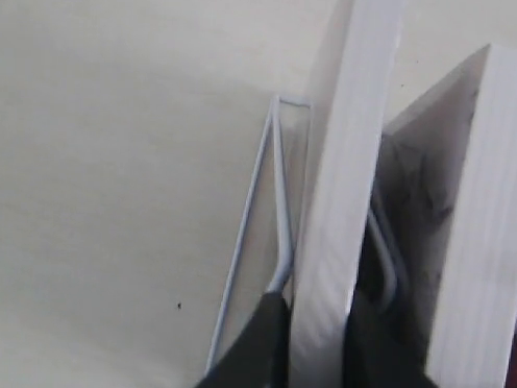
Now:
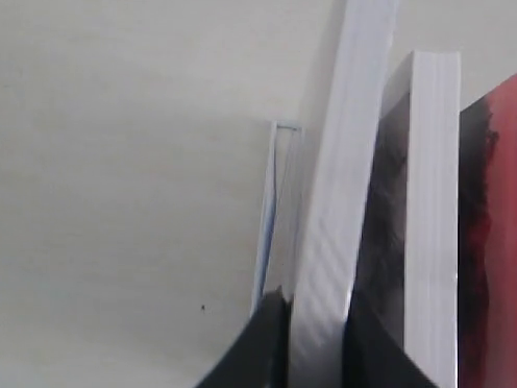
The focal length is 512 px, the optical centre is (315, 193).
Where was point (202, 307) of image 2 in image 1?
[178, 304]
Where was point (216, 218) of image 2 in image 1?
[203, 201]
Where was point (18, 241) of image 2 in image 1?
out of view
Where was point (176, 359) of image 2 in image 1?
[140, 362]
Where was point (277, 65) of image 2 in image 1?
[296, 25]
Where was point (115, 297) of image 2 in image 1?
[72, 283]
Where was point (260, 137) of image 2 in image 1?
[265, 110]
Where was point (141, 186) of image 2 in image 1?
[116, 151]
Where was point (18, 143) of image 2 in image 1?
out of view
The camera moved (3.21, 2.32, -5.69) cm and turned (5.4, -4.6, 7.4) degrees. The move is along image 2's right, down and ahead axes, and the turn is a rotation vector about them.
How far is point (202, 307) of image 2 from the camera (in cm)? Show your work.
In image 1: (178, 304)
Lens distortion: small
Without the rotation = (178, 304) rotated by (-5.4, 4.6, -7.4) degrees = (237, 368)
Shift in y = 368 - 307 = 61 px
Pixels from centre = 368 - 193 = 175 px
Depth = (focal length * move down - pixels from centre * move ahead) / shift = (512 * 2.32 - 175 * (-5.69)) / 61 = (1187.84 - (-995.75)) / 61 = 2183.59 / 61 = 35.8 cm
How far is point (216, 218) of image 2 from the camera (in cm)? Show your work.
In image 1: (203, 201)
Lens distortion: small
Without the rotation = (203, 201) rotated by (-5.4, 4.6, -7.4) degrees = (250, 261)
Shift in y = 261 - 218 = 43 px
Pixels from centre = 261 - 193 = 68 px
Depth = (focal length * move down - pixels from centre * move ahead) / shift = (512 * 2.32 - 68 * (-5.69)) / 43 = (1187.84 - (-386.92)) / 43 = 1574.76 / 43 = 36.6 cm
